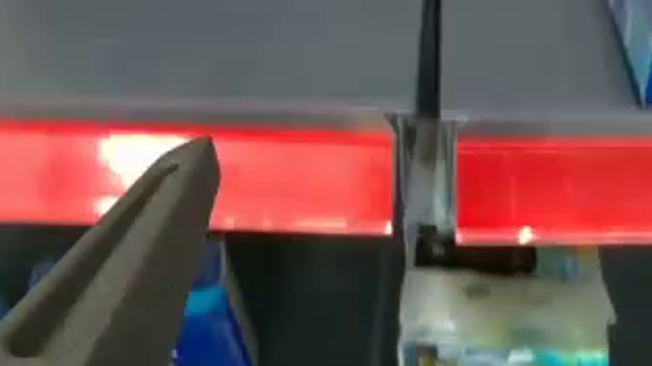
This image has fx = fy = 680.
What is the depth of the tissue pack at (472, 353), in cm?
43.3
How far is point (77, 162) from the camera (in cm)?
25.5
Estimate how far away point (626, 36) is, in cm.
27.1
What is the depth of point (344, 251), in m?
0.731
